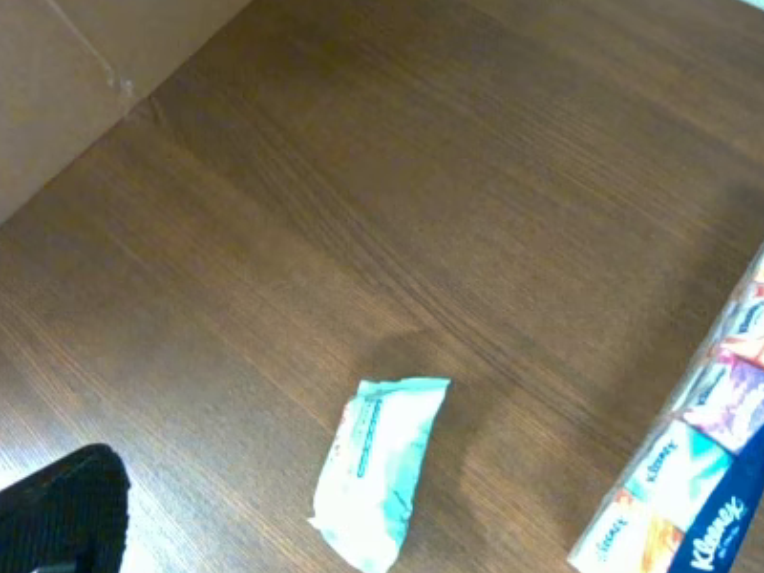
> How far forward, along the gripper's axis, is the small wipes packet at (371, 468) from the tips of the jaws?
Approx. 22 cm.
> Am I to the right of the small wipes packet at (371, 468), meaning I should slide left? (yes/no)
Yes.
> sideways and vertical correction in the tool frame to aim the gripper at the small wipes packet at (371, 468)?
Left 6 cm, down 22 cm.
